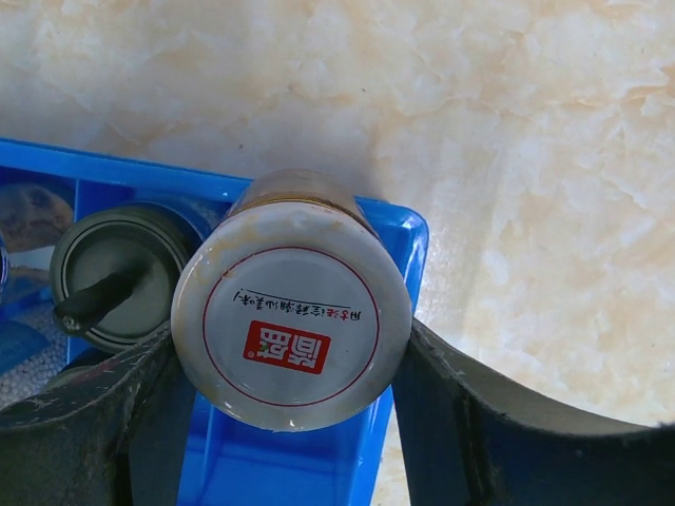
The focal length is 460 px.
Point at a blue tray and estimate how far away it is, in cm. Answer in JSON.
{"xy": [251, 466], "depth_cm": 30.2}
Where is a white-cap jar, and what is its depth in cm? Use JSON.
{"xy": [291, 320], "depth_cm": 11.5}
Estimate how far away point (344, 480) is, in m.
0.260
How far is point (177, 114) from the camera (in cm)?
28.1
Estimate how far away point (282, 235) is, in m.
0.111
